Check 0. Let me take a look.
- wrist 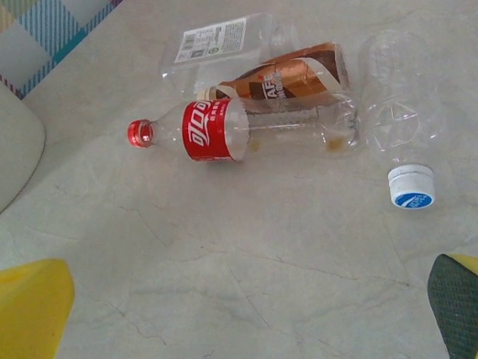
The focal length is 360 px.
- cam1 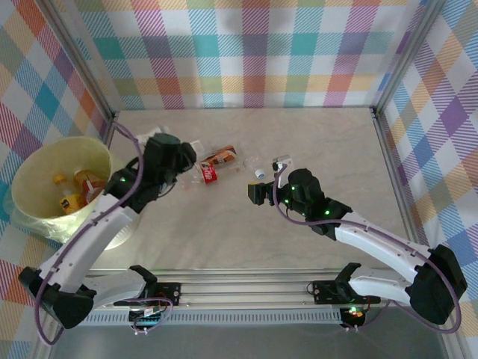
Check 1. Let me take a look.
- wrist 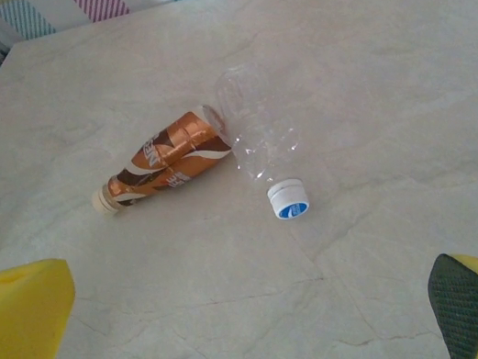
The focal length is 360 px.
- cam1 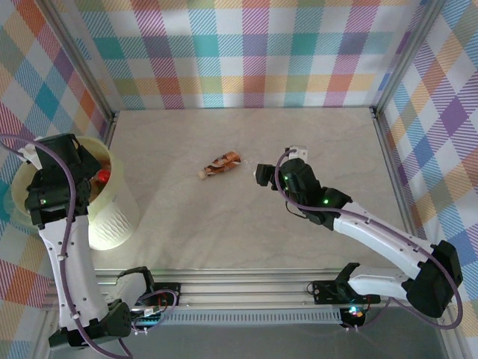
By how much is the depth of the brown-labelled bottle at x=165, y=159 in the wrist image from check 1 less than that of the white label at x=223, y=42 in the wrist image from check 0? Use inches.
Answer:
3in
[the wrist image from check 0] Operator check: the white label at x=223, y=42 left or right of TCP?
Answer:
Left
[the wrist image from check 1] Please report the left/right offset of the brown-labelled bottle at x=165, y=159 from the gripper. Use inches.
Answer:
Left: 3in
